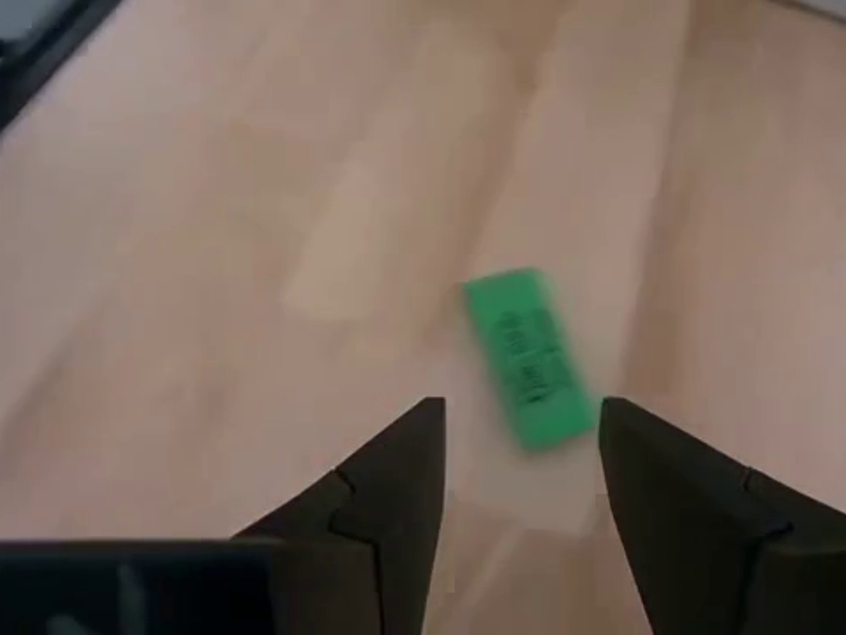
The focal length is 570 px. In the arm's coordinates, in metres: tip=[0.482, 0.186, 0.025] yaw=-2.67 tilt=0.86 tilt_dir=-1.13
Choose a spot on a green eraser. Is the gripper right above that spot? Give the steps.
Green eraser: pixel (526, 355)
Spot straight below the gripper: (519, 462)
Offset right in the picture ≈ 0.002 m
Offset up in the picture ≈ 0.027 m
Picture right, in the arm's axes = (cos(yaw), sin(yaw)) = (cos(-2.67), sin(-2.67)) = (-0.891, -0.454)
Picture up, in the arm's axes = (-sin(yaw), cos(yaw)) = (0.454, -0.891)
Move = offset right · picture right + offset up · picture up = 0.002 · (-0.891, -0.454) + 0.027 · (0.454, -0.891) = (0.010, -0.025) m
Goal = tip + move = (0.482, 0.186) + (0.010, -0.025) = (0.492, 0.161) m
Distance to move = √(0.010² + (-0.025)²) = 0.027 m
Lined up (within 0.02 m)? 0.027 ≥ 0.02, so no
